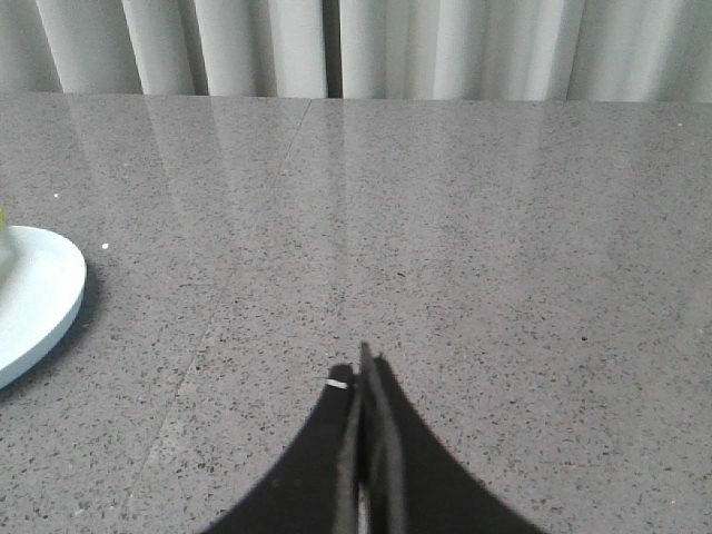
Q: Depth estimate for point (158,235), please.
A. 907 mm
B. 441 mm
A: B
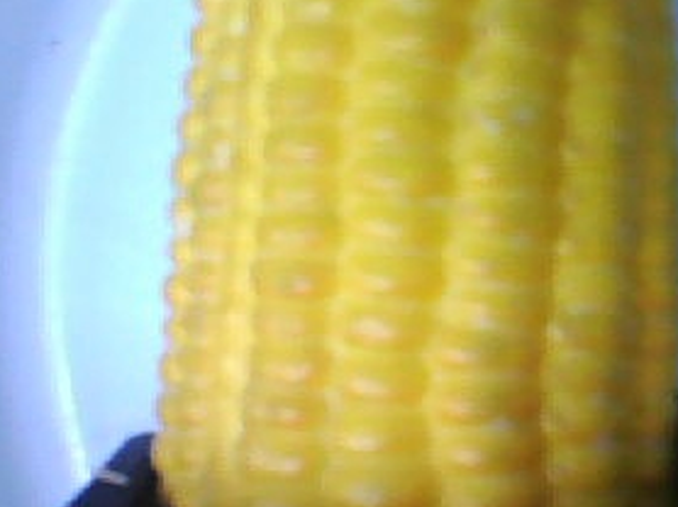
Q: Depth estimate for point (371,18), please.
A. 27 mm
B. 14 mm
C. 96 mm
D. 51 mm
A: C
